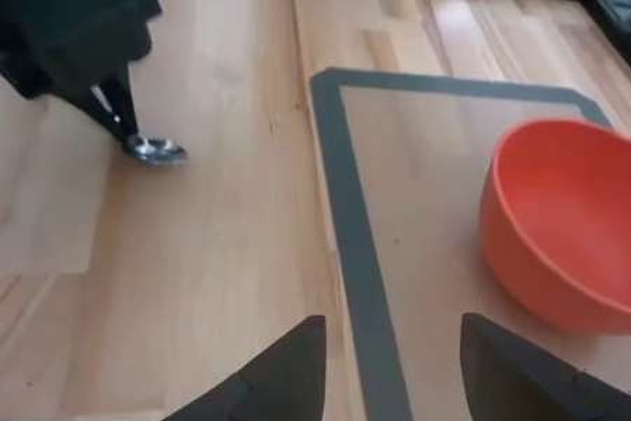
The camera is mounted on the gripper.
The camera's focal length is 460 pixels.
Q: Distance the end effector must still advance to come level with the bowl at (605, 225)? Answer in a sentence.
A: That'd be 8.5 inches.
Q: L/R offset to the bowl at (605, 225) from the tips? Tell me briefly.
A: 6.6 inches right or so.
